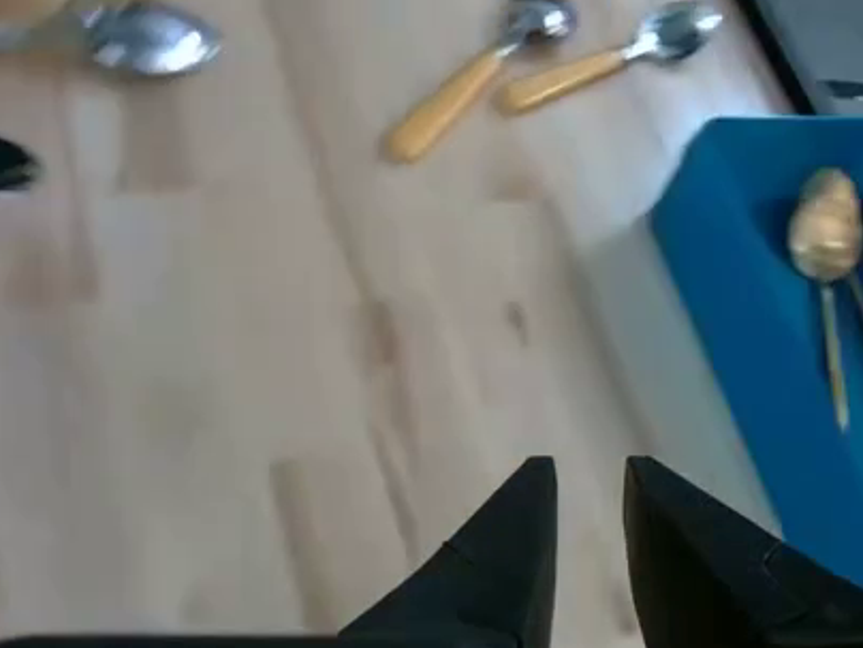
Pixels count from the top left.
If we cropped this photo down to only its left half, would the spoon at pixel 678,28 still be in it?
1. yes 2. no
2

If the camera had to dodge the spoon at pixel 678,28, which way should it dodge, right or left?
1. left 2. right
1

